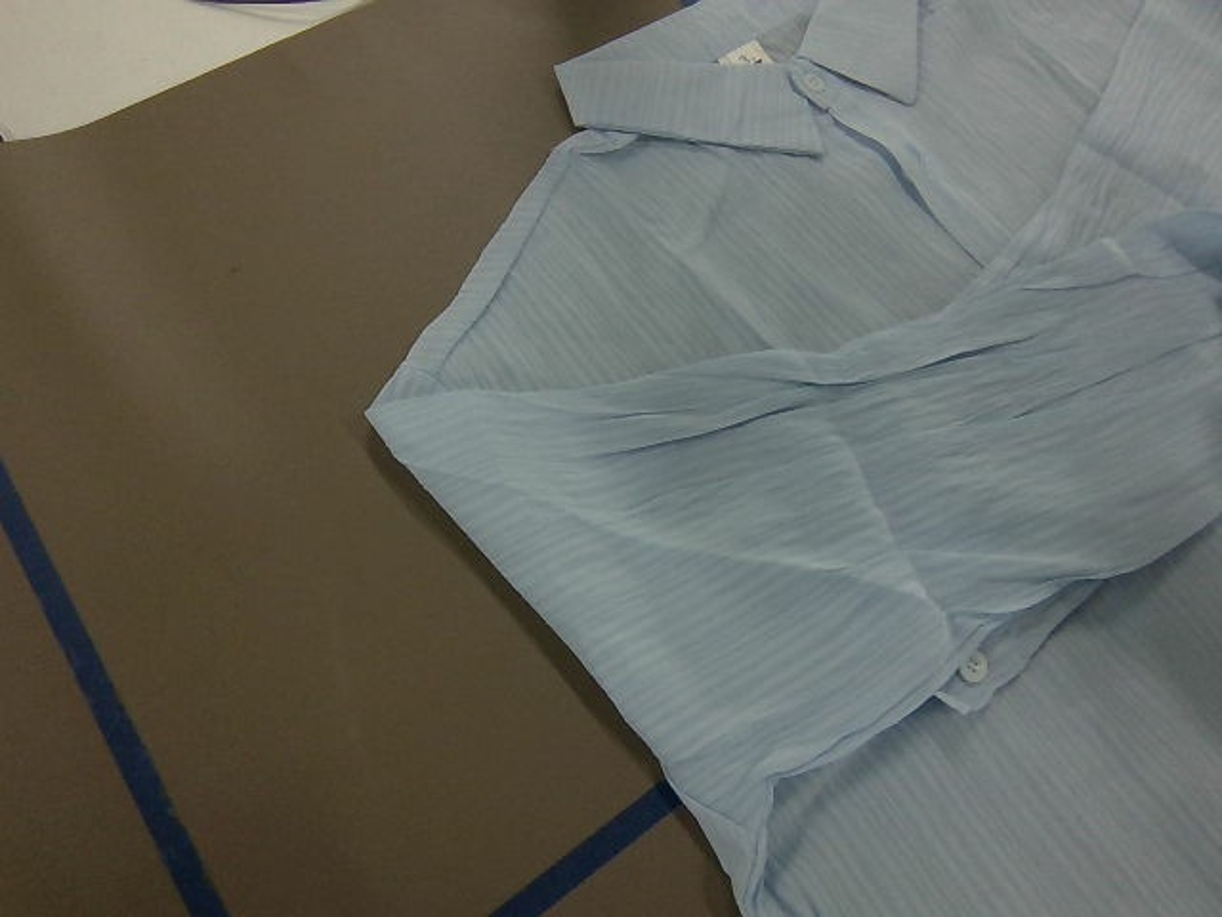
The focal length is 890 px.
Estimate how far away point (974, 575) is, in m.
0.340
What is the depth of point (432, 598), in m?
0.334
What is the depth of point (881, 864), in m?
0.301
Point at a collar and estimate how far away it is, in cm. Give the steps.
Location: (655, 85)
Opposite edges: (558, 77), (917, 77)
Apparent span = 917 - 558 = 359 px
Physical span ≈ 18.6 cm
Depth = focal length * physical span / apparent span = 890 * 18.6 / 359 = 46.1 cm
